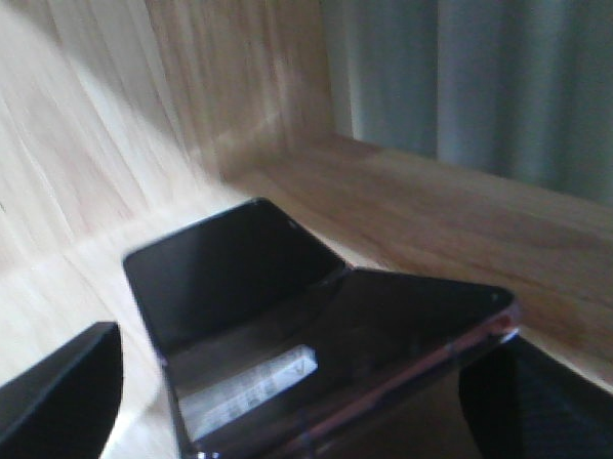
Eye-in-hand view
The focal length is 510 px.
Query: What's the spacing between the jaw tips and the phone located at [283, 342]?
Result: 0.8 cm
